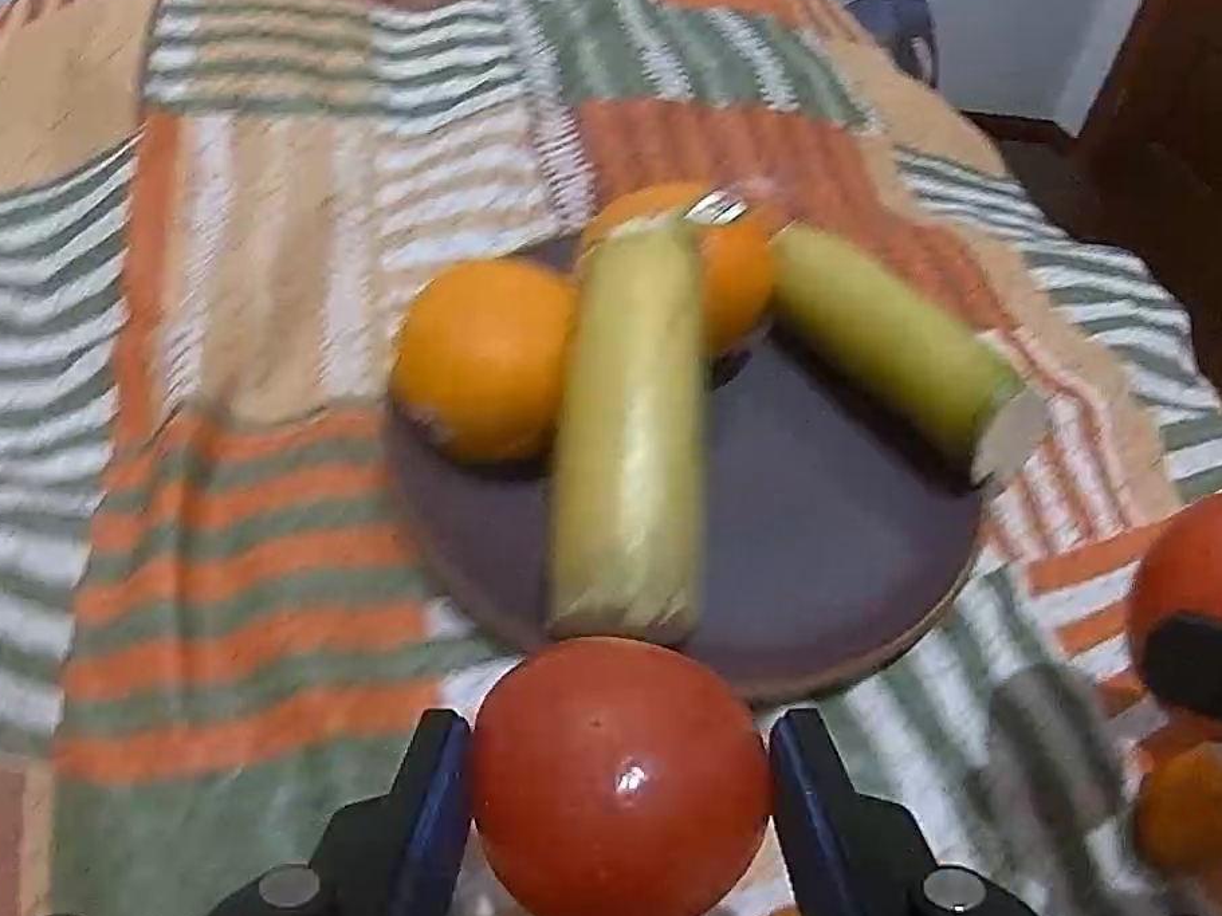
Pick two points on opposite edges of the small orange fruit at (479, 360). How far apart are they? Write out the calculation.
True size ≈ 5.9 cm
Opposite edges: (463, 458), (497, 259)
Size in pixels = sqrt((497 - 463)^2 + (458 - 259)^2) = 202 px
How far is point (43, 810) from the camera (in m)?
0.158
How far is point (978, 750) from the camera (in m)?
0.205
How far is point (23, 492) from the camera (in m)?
0.214
